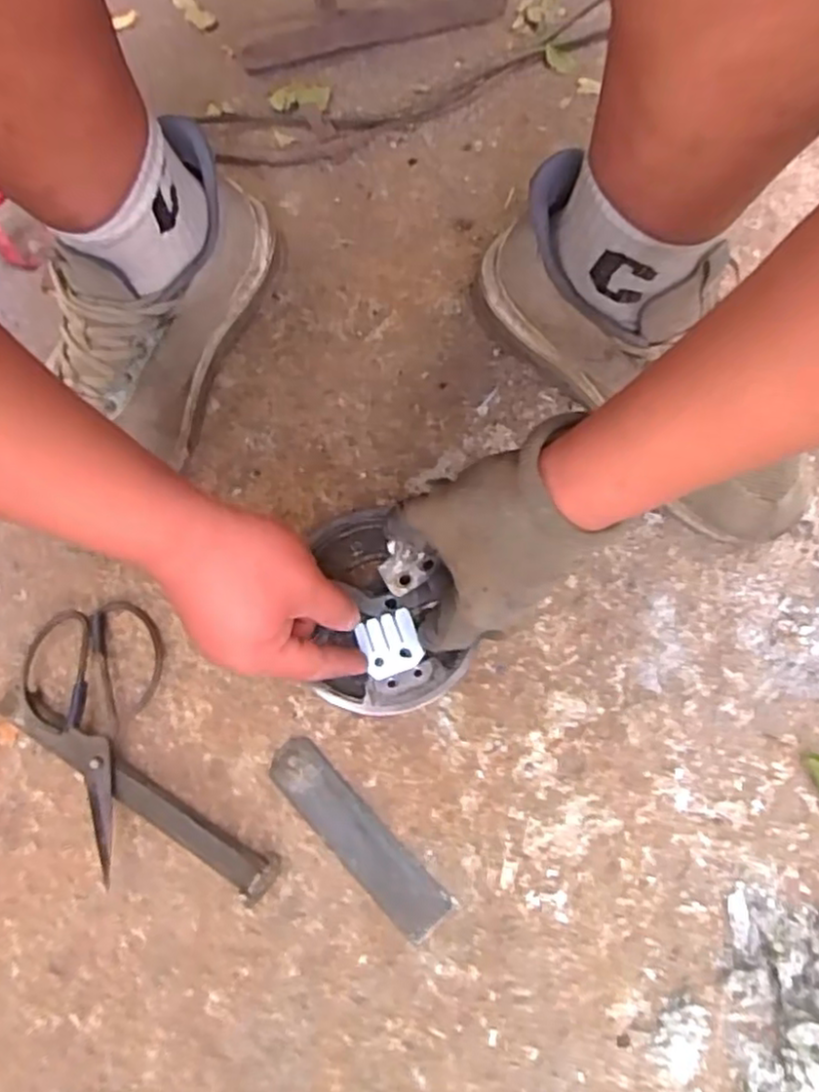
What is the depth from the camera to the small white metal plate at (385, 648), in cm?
49.4
